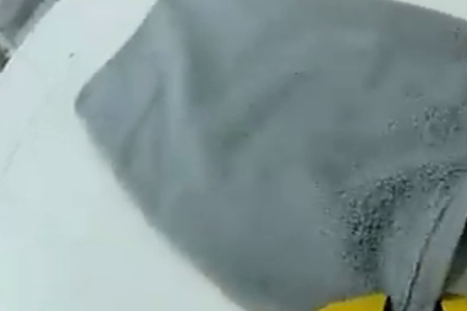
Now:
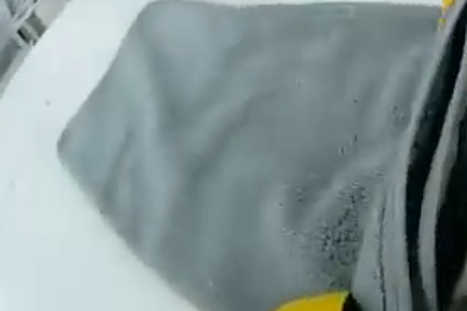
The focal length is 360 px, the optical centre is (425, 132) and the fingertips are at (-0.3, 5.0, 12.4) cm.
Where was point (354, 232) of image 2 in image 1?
[387, 220]
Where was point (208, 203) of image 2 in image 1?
[235, 177]
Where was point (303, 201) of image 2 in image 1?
[336, 186]
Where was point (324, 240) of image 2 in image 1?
[355, 225]
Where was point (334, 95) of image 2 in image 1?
[373, 89]
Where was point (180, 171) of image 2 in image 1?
[206, 141]
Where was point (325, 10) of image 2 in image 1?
[369, 4]
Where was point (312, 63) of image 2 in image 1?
[352, 54]
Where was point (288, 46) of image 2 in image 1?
[329, 34]
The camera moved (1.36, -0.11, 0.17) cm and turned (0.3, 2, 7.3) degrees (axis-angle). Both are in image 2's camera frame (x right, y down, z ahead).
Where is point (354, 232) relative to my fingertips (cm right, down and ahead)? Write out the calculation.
Same point in image 1: (387, 220)
Lens distortion: too large to triangulate
Estimated depth ≈ 13.1 cm
Right of the camera ≈ -2.7 cm
Down from the camera ≈ 3.8 cm
From the fingertips = (right, down, depth) - fingertips = (-2.7, 3.8, 13.1) - (-0.3, 5.0, 12.4) = (-2.4, -1.2, 0.7) cm
Is that point where the fingertips would close? maybe
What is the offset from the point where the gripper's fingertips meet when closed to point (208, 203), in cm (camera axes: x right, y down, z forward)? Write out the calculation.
Same point in image 1: (235, 177)
Lens distortion: too large to triangulate
Estimated depth ≈ 14.4 cm
Right of the camera ≈ -10.1 cm
Down from the camera ≈ 3.3 cm
From the fingertips = (right, down, depth) - fingertips = (-10.1, 3.3, 14.4) - (-0.3, 5.0, 12.4) = (-9.8, -1.7, 2.0) cm
Is that point where the fingertips would close? no
